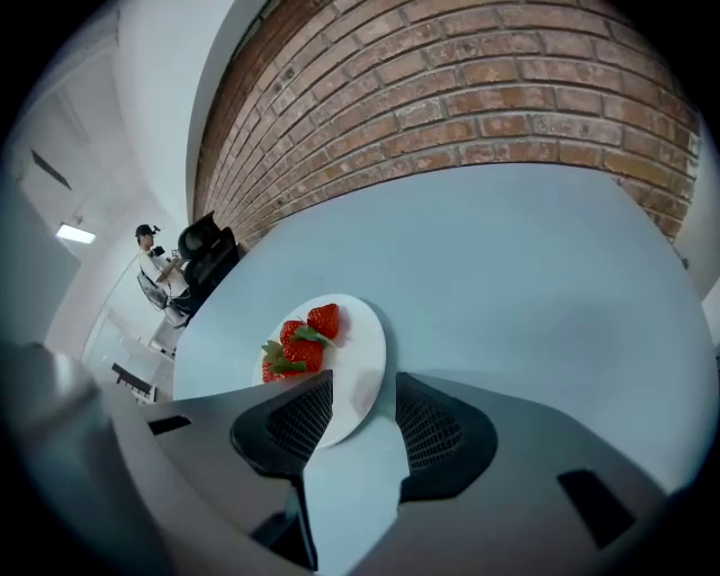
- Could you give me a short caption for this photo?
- A robot gripper reaches toward a plate of fruit on a pale table.
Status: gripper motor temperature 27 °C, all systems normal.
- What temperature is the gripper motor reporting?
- The gripper motor is reporting 27 °C.
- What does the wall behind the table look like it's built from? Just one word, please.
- Brick
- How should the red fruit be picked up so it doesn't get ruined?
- Gently, with a light squeeze.
- how far away is the surface at (255, 344) from the camera in this shot
- 21.3 centimeters.
